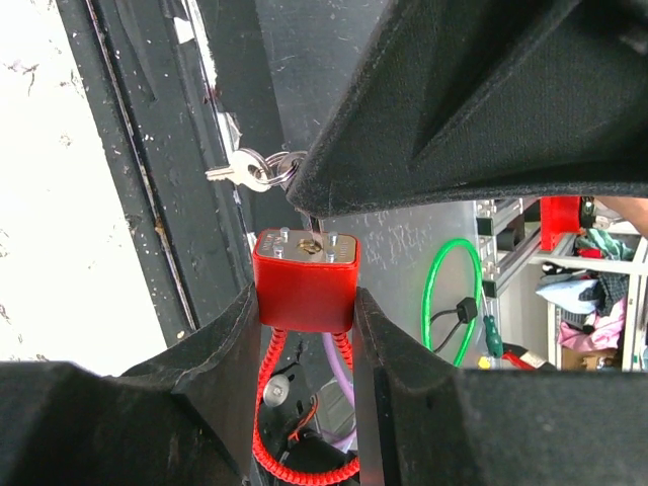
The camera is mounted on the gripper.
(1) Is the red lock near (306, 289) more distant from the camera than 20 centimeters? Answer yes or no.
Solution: No.
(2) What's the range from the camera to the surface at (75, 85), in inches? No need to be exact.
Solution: Its depth is about 9 inches.
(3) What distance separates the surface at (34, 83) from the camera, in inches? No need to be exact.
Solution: Depth: 9 inches.
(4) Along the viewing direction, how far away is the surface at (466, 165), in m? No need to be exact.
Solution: It's roughly 0.09 meters from the lens.
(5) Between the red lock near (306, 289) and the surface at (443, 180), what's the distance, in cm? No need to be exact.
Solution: I get 5 centimeters.
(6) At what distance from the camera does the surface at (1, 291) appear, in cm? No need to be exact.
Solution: Approximately 22 centimeters.
